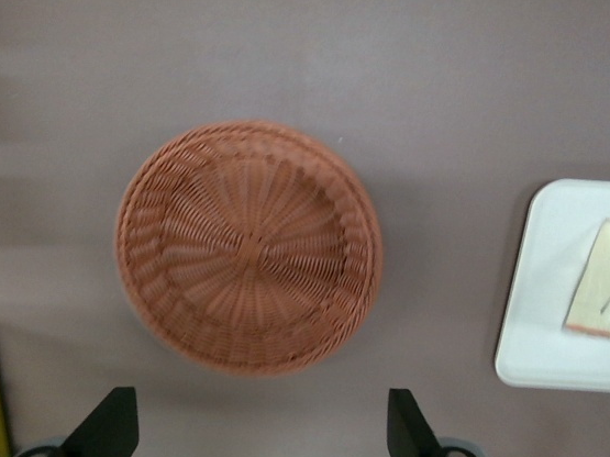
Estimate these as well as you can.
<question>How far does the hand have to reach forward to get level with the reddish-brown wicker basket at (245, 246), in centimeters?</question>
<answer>35.0 centimeters</answer>
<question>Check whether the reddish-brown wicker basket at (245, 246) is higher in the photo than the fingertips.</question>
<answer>Yes</answer>
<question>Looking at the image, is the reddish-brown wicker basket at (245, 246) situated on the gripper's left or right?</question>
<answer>Left</answer>
